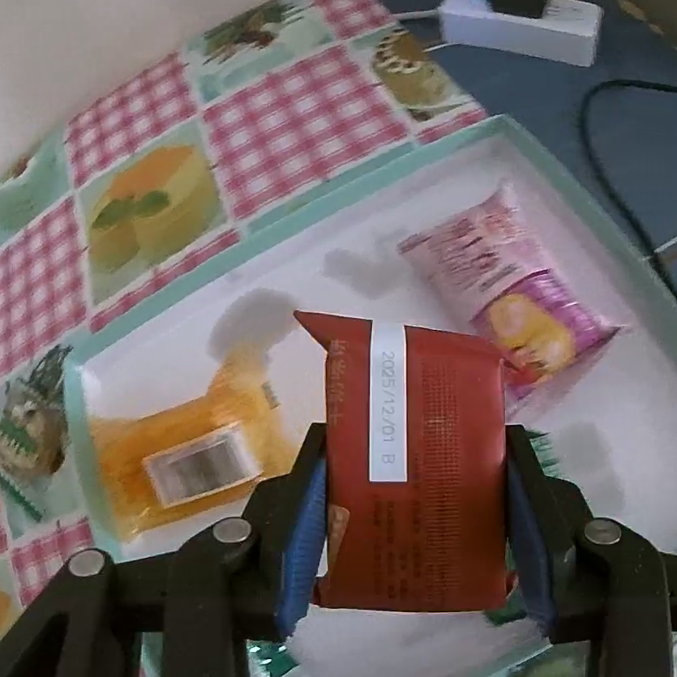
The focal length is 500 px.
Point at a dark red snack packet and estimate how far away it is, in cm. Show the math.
Location: (415, 464)
Endpoints: (326, 463), (504, 458)
Size in the image = sqrt((504 - 326)^2 + (463 - 458)^2) = 178 px
Physical size ≈ 3.8 cm
Depth = focal length * physical size / size in the image = 500 * 3.8 / 178 = 10.7 cm
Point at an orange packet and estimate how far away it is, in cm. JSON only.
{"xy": [176, 448], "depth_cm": 19.1}
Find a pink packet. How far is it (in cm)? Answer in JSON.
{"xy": [508, 294], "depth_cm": 20.7}
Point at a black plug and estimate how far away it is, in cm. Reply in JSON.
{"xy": [520, 10], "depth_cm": 30.1}
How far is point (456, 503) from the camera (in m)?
0.10
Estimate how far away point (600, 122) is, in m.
0.29
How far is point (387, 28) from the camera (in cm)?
35.3
